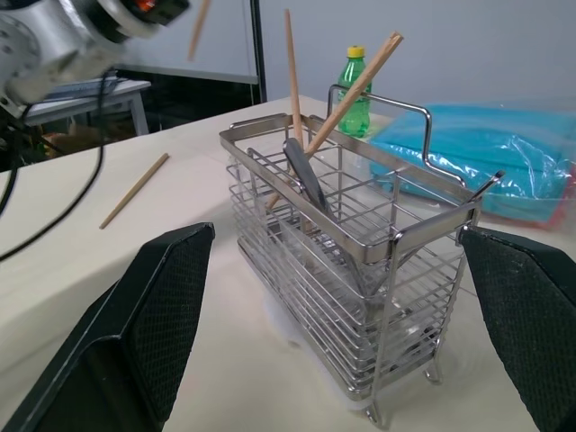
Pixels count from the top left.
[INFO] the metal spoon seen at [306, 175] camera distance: 220 millimeters
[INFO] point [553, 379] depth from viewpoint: 65 millimeters
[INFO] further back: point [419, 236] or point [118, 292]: Point [419, 236]
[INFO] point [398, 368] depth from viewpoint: 239 millimeters
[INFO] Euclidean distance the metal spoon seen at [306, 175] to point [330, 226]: 47 millimeters
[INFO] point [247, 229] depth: 340 millimeters
